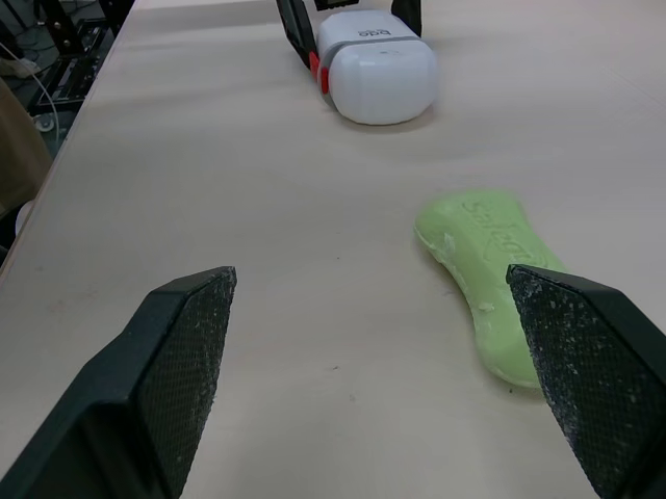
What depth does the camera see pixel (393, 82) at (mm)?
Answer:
237 millimeters
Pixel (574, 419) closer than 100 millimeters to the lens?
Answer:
yes
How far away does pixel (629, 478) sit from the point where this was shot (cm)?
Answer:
6.3 centimeters
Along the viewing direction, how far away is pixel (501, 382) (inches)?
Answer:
5.6 inches
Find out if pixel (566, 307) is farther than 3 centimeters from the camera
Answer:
yes
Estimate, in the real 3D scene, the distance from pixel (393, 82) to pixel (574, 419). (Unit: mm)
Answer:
208 millimeters
